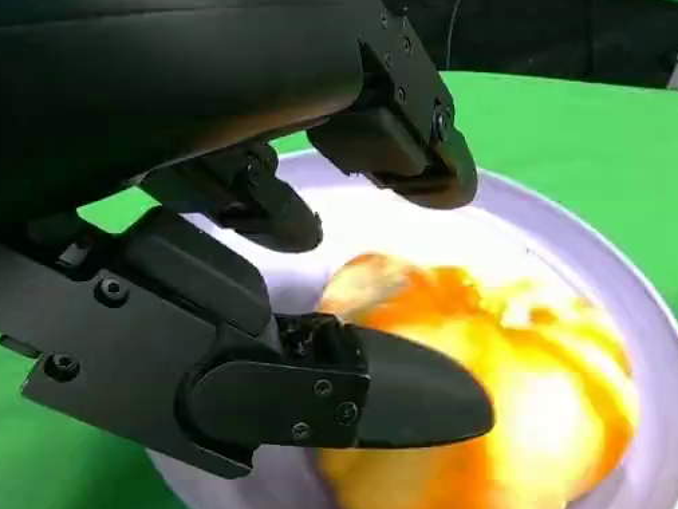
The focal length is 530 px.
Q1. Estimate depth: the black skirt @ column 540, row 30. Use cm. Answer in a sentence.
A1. The black skirt @ column 540, row 30 sits 75.1 centimetres from the camera.

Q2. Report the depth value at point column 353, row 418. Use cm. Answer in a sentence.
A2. From where the picture was taken, point column 353, row 418 is about 9.6 centimetres away.

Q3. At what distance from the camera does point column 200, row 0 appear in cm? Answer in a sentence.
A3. The z-distance from the camera to point column 200, row 0 is 6.3 centimetres.

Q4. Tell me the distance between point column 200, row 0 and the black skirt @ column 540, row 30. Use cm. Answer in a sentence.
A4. The black skirt @ column 540, row 30 lies at a distance from point column 200, row 0 of about 81.3 centimetres.

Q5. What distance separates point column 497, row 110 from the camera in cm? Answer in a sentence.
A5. Measured from the camera, point column 497, row 110 is 39.9 centimetres away.

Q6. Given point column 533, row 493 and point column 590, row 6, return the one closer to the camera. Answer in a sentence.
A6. Checking point column 533, row 493 against point column 590, row 6, the one with less depth is point column 533, row 493.

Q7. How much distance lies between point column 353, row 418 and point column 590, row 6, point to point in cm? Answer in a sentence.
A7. Point column 353, row 418 and point column 590, row 6 are 82.4 centimetres apart.

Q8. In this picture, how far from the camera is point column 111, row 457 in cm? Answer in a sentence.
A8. Seen from the camera, point column 111, row 457 lies at a depth of 16.1 centimetres.

